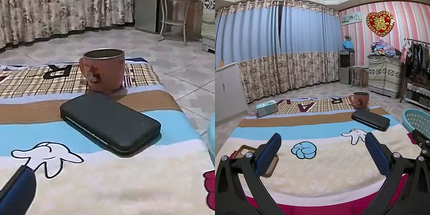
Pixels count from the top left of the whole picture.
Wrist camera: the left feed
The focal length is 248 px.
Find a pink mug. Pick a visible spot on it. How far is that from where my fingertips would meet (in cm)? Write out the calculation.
Where the fingertips would meet: at (138, 161), depth ≈ 12.9 cm
Pink mug: at (103, 70), depth ≈ 43.1 cm
Forward = object depth - fingertip depth = 43.1 - 12.9 = 30.2 cm
Right of the fingertips ≈ -5.8 cm
Down from the fingertips ≈ -7.7 cm
Straight-line distance = √(forward² + right² + down²) = √(30.2² + (-5.8)² + (-7.7)²) = 31.7 cm
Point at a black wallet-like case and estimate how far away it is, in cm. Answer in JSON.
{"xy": [111, 126], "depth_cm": 34.0}
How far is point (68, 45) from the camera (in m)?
2.45
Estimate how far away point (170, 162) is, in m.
0.30
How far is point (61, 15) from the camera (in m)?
2.63
